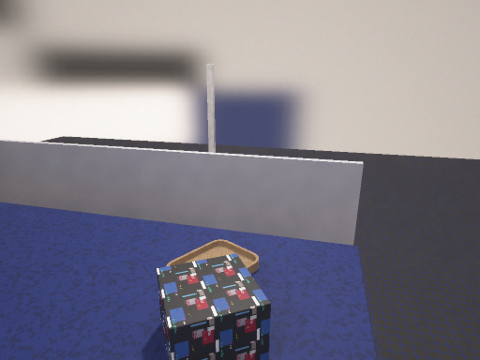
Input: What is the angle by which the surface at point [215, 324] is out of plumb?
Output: Approx. 0 degrees.
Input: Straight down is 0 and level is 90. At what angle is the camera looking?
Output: Approx. 72 degrees.
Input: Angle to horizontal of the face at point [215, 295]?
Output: Approx. 0 degrees.
